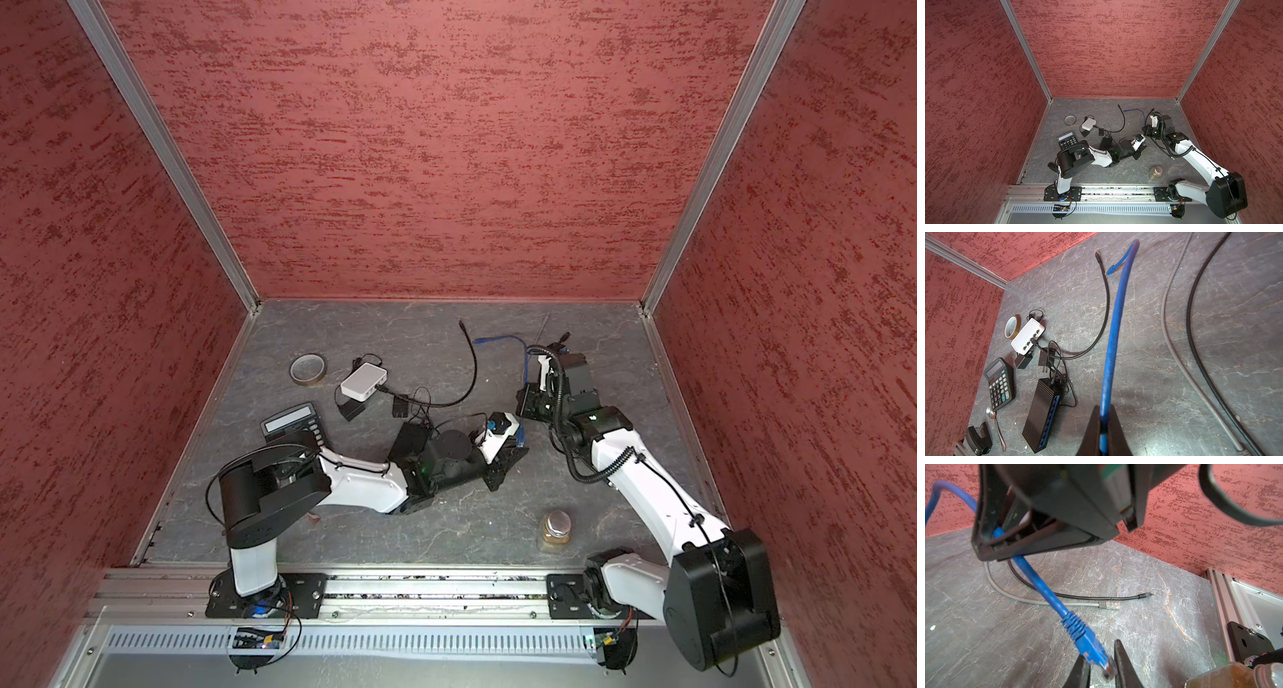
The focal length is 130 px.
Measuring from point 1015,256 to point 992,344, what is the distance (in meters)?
0.39

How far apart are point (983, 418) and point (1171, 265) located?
2.506 feet

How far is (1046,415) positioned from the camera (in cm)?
28.7

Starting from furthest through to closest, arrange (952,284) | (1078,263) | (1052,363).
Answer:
(952,284)
(1078,263)
(1052,363)

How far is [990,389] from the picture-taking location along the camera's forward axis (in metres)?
0.46

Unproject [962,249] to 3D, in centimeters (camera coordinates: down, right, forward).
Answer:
(-36.1, -59.0, 53.3)

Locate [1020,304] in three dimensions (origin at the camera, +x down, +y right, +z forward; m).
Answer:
(-0.144, -0.352, 0.543)

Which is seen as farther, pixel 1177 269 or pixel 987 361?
pixel 987 361

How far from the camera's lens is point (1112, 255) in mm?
343

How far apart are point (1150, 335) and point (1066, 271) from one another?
13.98 inches

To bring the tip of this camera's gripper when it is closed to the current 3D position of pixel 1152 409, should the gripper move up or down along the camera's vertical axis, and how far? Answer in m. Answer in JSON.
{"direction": "down", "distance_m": 0.060}

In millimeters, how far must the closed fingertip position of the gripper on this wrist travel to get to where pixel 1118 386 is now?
168

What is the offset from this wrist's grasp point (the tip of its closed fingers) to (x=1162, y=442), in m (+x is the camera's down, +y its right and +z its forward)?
(0.101, 0.097, 0.105)

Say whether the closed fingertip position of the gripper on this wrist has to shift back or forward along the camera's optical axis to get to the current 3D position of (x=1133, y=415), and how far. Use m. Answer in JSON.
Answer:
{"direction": "forward", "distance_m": 0.134}

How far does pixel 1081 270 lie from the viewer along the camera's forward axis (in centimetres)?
39.1

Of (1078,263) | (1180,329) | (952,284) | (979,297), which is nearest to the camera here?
(1180,329)

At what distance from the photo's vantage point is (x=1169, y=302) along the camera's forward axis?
242 millimetres

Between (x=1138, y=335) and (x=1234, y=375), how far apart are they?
14.8 centimetres

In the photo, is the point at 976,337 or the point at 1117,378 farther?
the point at 976,337

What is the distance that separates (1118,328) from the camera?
0.263 ft

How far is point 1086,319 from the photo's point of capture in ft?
1.10

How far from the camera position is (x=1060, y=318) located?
0.39 m

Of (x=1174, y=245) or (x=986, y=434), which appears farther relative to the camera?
(x=986, y=434)

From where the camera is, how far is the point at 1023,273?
0.64 metres

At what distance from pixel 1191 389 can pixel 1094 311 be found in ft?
0.83

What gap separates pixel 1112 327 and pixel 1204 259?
0.27 m

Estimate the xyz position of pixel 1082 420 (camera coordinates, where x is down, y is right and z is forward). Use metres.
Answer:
(0.165, -0.042, 0.275)
